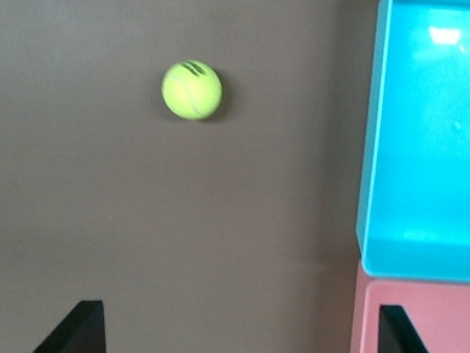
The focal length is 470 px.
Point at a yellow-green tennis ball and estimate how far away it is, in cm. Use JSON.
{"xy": [191, 87], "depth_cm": 51.8}
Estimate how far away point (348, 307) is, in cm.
60.2
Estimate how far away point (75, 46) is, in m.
0.571
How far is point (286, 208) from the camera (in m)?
0.590
